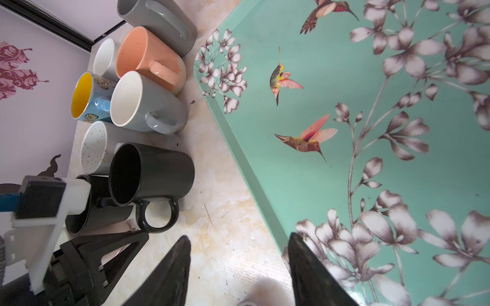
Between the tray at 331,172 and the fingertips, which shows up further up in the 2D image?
The tray at 331,172.

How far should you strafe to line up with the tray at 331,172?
4.3in right.

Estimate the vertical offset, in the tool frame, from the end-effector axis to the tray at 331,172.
1.0in down.

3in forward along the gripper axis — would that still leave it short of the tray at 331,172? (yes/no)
Yes.

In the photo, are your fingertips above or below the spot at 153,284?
Above.

